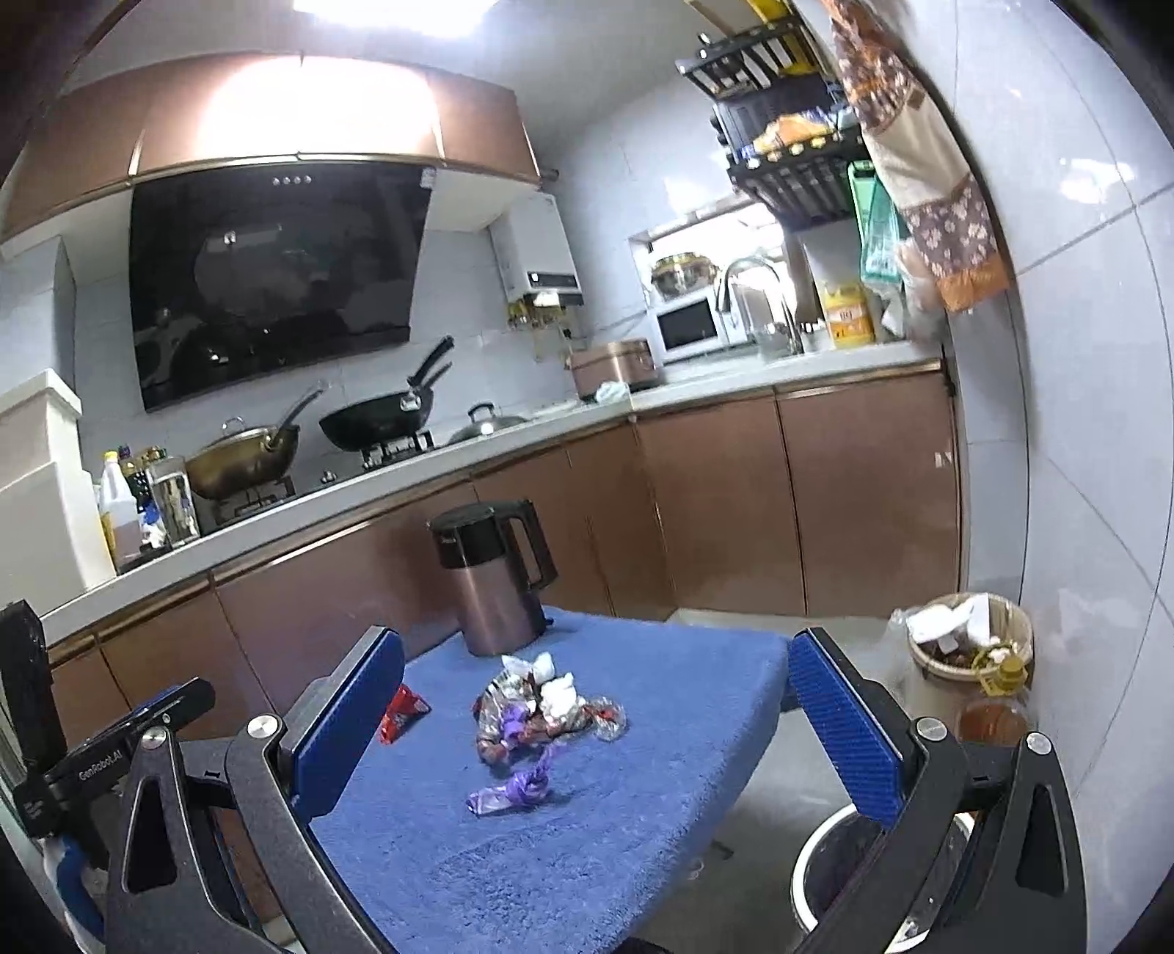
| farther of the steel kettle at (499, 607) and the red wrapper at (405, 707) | The steel kettle. |
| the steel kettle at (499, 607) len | 24.8 cm. |
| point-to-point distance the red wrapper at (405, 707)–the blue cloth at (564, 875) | 36.0 cm. |
